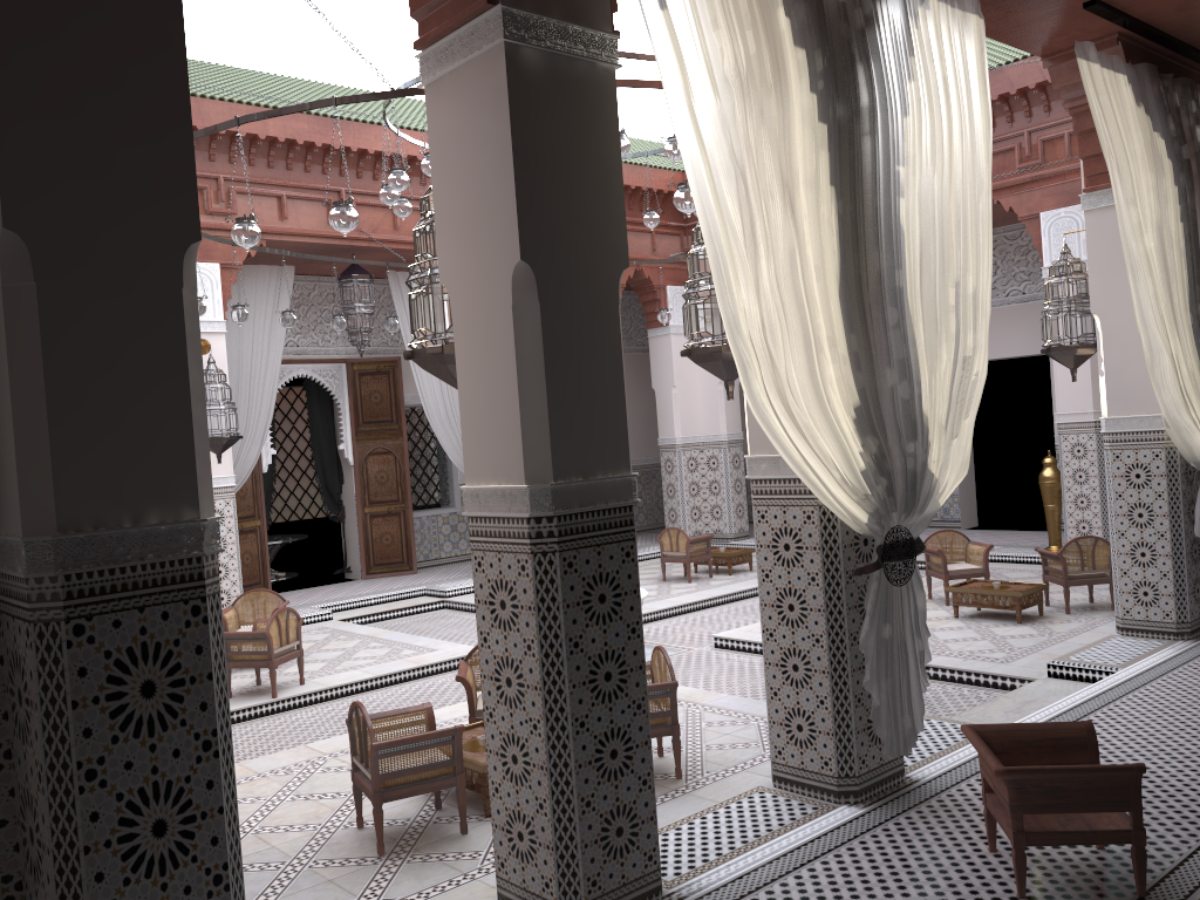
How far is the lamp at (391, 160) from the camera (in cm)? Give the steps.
Edge pixels: (391, 127), (387, 206)
Actual size ~ 30.3 cm
Apparent size = sqrt((391 - 387)**2 + (206 - 127)**2) = 79 px
Focal length ~ 1040 px
Depth = focal length * actual size / apparent size = 1040 * 30.3 / 79 = 398.9 cm
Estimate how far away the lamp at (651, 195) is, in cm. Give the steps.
Edge pixels: (649, 166), (648, 230)
Actual size ~ 29.9 cm
Apparent size = sqrt((649 - 648)**2 + (230 - 166)**2) = 64 px
Depth = focal length * actual size / apparent size = 1040 * 29.9 / 64 = 485.9 cm
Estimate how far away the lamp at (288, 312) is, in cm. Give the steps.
Edge pixels: (285, 251), (285, 328)
Actual size ~ 35.0 cm
Apparent size = 328 - 251 = 77 px
Depth = focal length * actual size / apparent size = 1040 * 35.0 / 77 = 472.7 cm
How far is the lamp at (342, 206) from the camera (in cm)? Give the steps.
Edge pixels: (333, 100), (357, 226)
Actual size ~ 33.9 cm
Apparent size = sqrt((357 - 333)**2 + (226 - 100)**2) = 128 px
Depth = focal length * actual size / apparent size = 1040 * 33.9 / 128 = 275.4 cm
